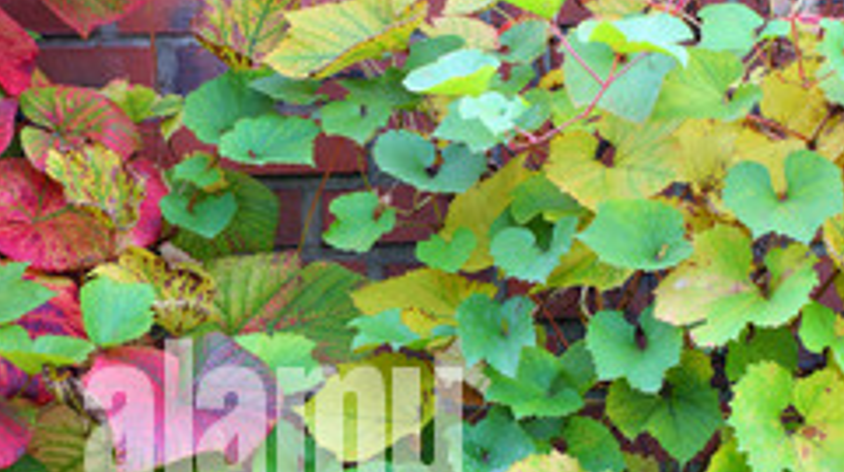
Operator: Is the spot at pixel column 75, row 442 nearer the camera than the red brick at column 99, row 64, or is it the reverse? Tell me briefly.
Robot: The spot at pixel column 75, row 442 sits closer.
Operator: Distance of the spot at pixel column 632, row 183 from the lens? Tell me briefly.
Robot: The depth is 7 ft.
Operator: Depth to the spot at pixel column 355, row 99, please. Tell me briefly.
Robot: Depth: 7 ft.
